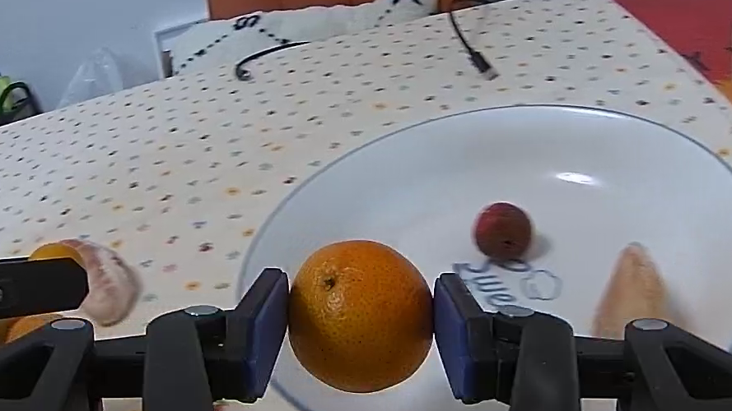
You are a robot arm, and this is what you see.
[request] What distance separates the white plate @ (x=600, y=182) from the camera? I need it in cm. Just the number.
[reply] 27.3
[request] The small red fruit @ (x=504, y=231) — how wide is it in reality? I need it in cm. Just the number.
[reply] 2.5
[request] If I drew a straight line from the white plate @ (x=600, y=182) to the larger orange @ (x=357, y=308), how long would it be? I need it in cm. Just the number.
[reply] 18.7
